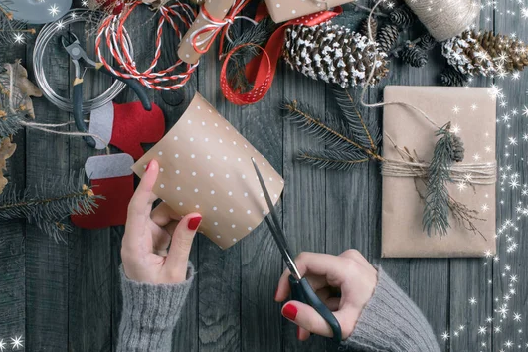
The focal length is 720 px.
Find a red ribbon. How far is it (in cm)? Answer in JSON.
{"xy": [266, 60], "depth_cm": 81.1}
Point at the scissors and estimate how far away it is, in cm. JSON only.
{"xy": [296, 277], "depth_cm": 74.6}
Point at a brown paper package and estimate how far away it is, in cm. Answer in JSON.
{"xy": [424, 141], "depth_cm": 83.4}
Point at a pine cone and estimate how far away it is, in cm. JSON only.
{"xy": [333, 55], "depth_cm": 78.5}
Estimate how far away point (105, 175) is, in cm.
80.6
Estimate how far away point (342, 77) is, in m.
0.792
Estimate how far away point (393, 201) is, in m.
0.838
